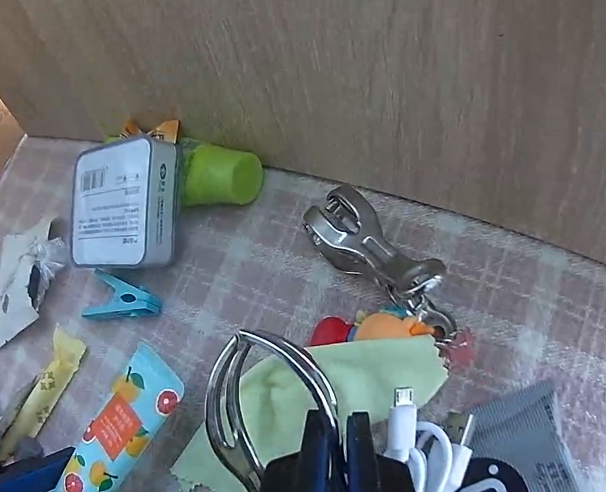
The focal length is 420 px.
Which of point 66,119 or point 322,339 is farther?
point 66,119

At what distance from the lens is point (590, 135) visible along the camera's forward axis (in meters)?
0.110

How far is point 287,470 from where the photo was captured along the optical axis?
8.7 centimetres

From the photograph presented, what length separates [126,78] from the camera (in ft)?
0.710

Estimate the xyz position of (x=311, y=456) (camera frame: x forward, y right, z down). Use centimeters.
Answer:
(9.0, 0.2, 4.9)

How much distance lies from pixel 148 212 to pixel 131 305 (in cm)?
4.9

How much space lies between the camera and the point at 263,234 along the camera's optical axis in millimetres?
208

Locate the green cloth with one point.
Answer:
[337, 382]

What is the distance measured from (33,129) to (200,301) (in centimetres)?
30.2

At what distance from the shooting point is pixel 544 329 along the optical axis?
14.5 centimetres

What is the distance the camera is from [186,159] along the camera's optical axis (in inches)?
8.68

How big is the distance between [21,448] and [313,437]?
0.211 m

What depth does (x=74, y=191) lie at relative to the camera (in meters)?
0.224

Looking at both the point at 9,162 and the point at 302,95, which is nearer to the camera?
the point at 302,95

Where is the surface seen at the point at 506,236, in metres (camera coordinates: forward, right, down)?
(0.167, 0.086, -0.006)

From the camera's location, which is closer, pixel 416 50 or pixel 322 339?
pixel 416 50

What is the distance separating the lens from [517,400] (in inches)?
5.14

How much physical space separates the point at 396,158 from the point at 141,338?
6.07 inches
